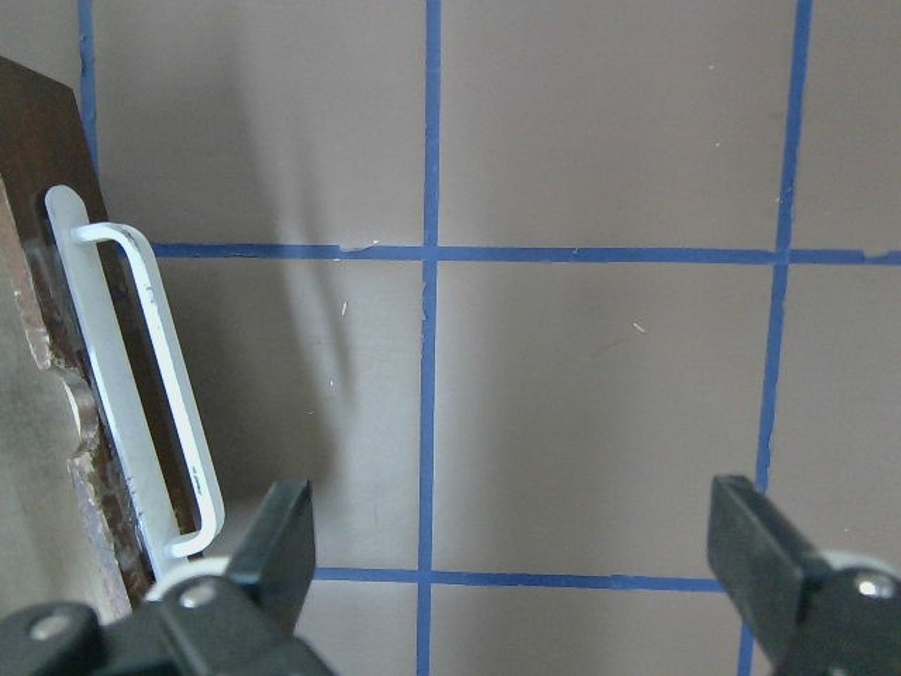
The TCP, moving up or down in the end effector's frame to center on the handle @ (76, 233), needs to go 5.5 centimeters up.
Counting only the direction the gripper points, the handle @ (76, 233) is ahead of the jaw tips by 15.5 centimeters.
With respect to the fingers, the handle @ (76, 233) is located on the left.
